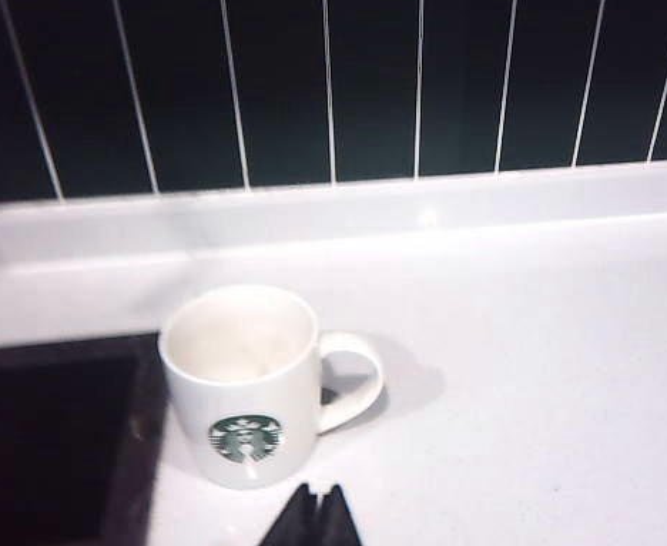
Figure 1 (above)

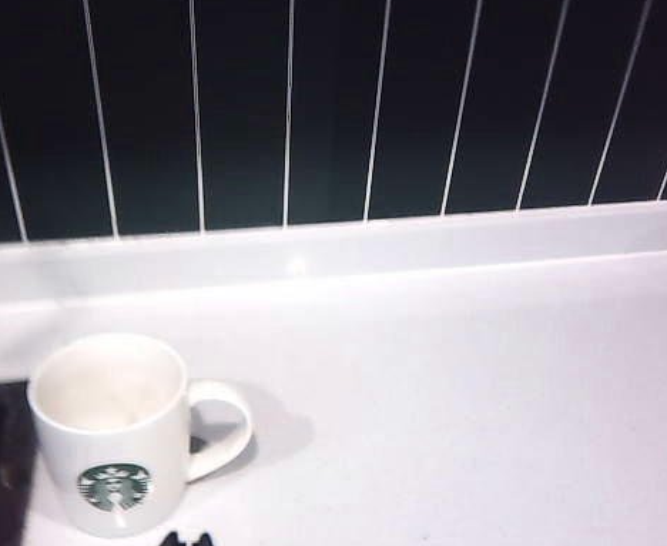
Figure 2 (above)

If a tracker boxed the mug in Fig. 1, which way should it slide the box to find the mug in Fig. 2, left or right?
Left.
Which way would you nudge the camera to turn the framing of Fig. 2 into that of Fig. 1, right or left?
Left.
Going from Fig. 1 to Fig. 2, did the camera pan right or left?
Right.
